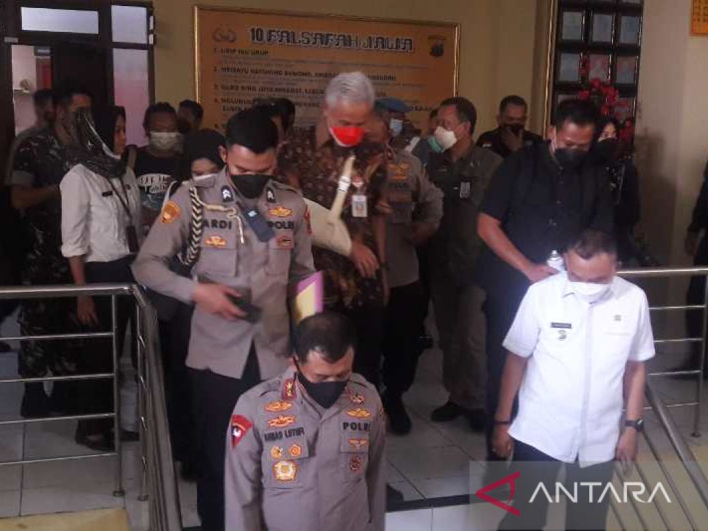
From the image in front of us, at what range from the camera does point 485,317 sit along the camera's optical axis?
3277mm

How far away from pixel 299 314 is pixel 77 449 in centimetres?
156

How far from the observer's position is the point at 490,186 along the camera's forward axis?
109 inches

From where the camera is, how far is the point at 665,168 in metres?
4.92

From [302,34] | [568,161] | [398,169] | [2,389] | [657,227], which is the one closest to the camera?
[568,161]

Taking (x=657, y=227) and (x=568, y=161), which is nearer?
(x=568, y=161)

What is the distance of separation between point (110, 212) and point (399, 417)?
1.49 metres

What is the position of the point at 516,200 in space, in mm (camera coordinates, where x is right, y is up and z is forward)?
(549, 219, 2691)

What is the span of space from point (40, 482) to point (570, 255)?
2.14 m

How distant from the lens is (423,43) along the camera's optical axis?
21.4 feet

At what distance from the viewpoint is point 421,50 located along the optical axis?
6.54m

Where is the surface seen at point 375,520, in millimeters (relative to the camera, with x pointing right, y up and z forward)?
(58, -694, 2168)

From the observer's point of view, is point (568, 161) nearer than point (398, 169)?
Yes

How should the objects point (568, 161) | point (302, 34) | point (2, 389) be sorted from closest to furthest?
point (568, 161), point (2, 389), point (302, 34)

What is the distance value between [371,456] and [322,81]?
4617mm

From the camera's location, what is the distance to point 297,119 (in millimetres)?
6278

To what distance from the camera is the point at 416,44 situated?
652cm

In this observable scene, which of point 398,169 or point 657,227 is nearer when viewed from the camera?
point 398,169

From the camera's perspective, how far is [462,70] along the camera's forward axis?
22.0 ft

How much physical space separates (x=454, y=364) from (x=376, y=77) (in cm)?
343

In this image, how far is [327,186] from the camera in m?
2.56

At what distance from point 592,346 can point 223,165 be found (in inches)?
53.4

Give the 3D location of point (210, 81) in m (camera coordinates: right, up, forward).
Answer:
(-1.08, 1.38, 5.97)
